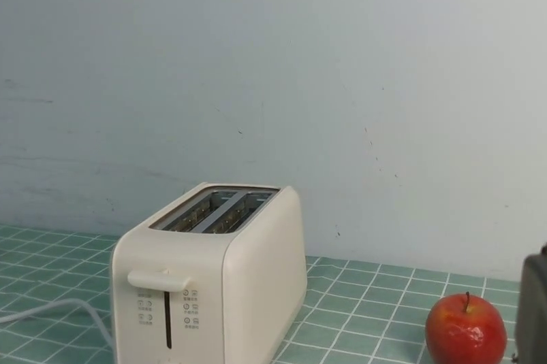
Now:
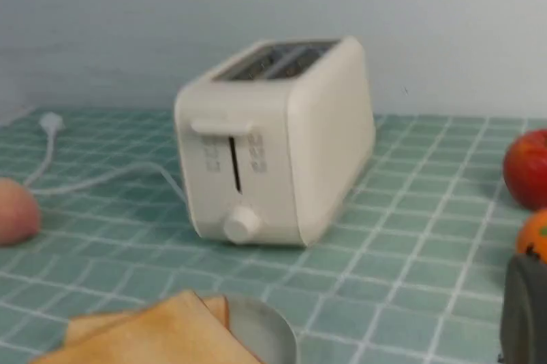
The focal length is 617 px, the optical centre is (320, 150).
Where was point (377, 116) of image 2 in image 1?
[310, 258]
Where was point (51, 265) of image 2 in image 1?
out of view
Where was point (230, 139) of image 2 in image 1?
[165, 292]
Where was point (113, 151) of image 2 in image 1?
[41, 279]
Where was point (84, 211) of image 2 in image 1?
[3, 349]
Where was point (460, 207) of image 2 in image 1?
out of view
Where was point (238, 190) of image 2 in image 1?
[168, 347]
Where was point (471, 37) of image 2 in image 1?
[401, 194]
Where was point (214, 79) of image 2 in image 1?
[153, 225]
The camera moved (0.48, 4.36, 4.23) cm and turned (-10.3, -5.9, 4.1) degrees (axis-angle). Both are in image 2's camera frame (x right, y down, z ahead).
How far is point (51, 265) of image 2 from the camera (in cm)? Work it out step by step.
Match in image 1: out of view, so can't triangulate
Depth by eye: about 61.1 cm
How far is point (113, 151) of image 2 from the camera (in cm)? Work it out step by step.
Match in image 1: (41, 279)
Lens distortion: small
Corrected for the turn = (41, 279) rotated by (10.3, 5.9, -4.1) degrees = (125, 180)
Parallax in y = 180 - 151 = 29 px
Pixels from centre = 180 - 150 = 30 px
Depth = (focal length * move down - pixels from centre * move ahead) / parallax = (617 * 4.36 - 30 * 4.23) / 29 = (2690.12 - 126.9) / 29 = 2563.22 / 29 = 88.4 cm
